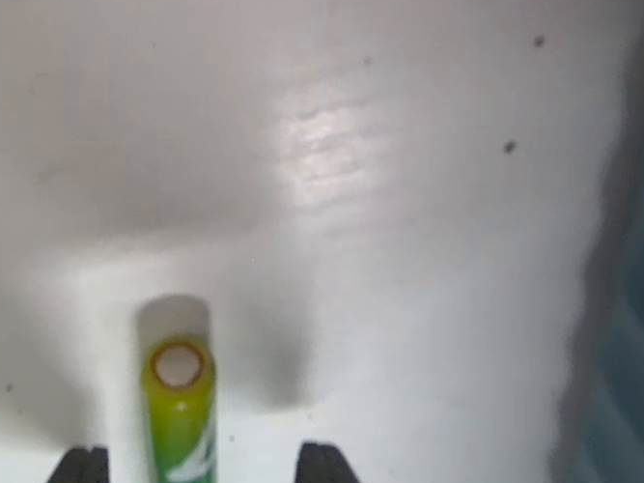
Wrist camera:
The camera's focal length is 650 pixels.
The depth of point (476, 249) is 9.5 centimetres.
The depth of point (119, 136) is 6.9 centimetres.
The depth of point (146, 188) is 7.4 centimetres.
The depth of point (460, 392) is 11.5 centimetres.
The depth of point (215, 405) is 9.5 centimetres.
The depth of point (574, 182) is 9.1 centimetres.
